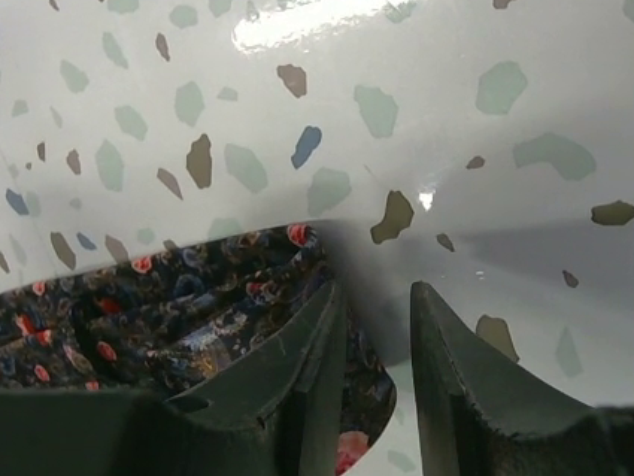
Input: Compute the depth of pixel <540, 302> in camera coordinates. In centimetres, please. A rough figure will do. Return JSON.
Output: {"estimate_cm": 15}
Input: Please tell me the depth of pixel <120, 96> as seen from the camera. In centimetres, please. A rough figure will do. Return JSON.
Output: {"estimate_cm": 21}
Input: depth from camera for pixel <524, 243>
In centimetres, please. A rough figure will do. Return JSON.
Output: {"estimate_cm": 15}
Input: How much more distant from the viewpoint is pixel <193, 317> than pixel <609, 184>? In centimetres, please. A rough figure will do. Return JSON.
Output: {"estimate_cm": 9}
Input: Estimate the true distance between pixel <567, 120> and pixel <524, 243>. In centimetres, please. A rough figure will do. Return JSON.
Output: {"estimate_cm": 3}
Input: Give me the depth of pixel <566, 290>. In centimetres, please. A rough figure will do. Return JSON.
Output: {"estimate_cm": 15}
